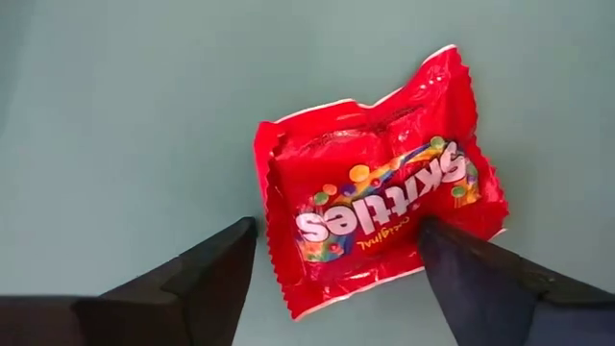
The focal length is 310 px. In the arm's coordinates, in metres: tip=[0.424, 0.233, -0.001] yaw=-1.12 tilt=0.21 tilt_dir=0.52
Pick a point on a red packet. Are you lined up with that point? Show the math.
Red packet: at (366, 167)
Going straight down, the gripper lands at: (338, 230)
Offset right in the image ≈ 0.006 m
Offset up in the image ≈ 0.025 m
Image right, in the arm's axes = (cos(yaw), sin(yaw)) = (cos(-1.12), sin(-1.12)) = (0.436, -0.900)
Image up, in the arm's axes = (-sin(yaw), cos(yaw)) = (0.900, 0.436)
Move = offset right * image right + offset up * image up = 0.006 * (0.436, -0.900) + 0.025 * (0.900, 0.436) = (0.025, 0.005) m
Target = tip + move = (0.424, 0.233) + (0.025, 0.005) = (0.449, 0.238) m
Distance to move = sqrt(0.025^2 + 0.005^2) = 0.025 m
Lined up (within 0.02 m)? 0.025 >= 0.02, so no
